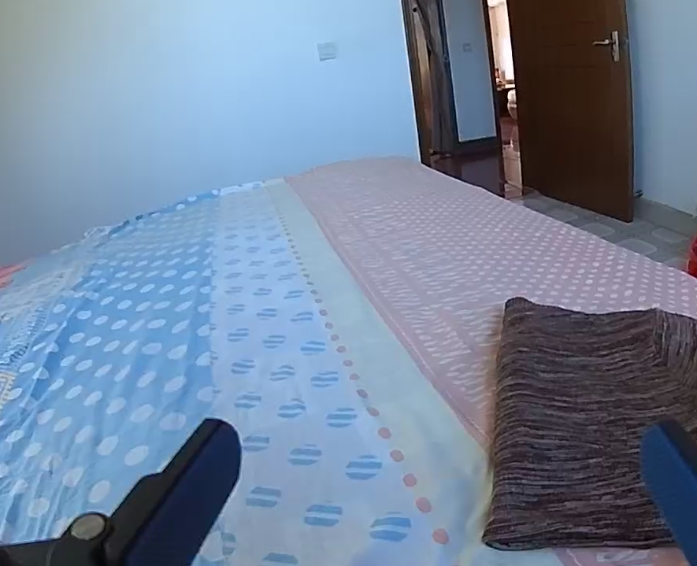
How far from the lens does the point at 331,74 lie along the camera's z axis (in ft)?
7.541

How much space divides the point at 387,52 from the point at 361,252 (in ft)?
6.266

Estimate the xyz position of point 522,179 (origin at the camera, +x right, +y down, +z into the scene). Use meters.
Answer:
(1.149, -0.705, 3.035)

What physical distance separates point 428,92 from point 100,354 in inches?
157.34

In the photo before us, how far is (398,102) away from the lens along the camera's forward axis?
2436mm

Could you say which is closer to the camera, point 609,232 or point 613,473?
point 613,473

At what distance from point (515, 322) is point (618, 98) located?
2.135 m

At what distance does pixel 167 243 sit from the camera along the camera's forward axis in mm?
1112

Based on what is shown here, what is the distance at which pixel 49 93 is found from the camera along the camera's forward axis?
192.4 centimetres

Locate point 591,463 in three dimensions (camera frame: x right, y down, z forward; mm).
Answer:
(168, 130, 294)

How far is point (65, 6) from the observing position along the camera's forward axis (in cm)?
178.6

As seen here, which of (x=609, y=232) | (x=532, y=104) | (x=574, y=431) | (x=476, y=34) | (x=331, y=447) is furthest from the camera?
(x=476, y=34)

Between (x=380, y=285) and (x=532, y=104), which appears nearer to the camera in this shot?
(x=380, y=285)

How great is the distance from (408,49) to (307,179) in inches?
53.50

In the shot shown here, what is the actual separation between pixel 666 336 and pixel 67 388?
2.425ft

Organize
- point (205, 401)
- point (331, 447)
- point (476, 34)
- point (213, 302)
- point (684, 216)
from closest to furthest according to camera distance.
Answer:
1. point (331, 447)
2. point (205, 401)
3. point (213, 302)
4. point (684, 216)
5. point (476, 34)

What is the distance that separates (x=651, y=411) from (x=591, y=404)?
0.050 m

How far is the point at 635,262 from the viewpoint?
58.7 centimetres

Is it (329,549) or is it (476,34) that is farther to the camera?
(476,34)

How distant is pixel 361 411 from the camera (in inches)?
17.70

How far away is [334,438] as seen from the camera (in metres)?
0.422

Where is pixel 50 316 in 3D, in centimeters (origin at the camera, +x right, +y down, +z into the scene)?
(-60.7, 6.4, 83.8)

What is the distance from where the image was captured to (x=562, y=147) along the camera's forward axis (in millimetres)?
2528
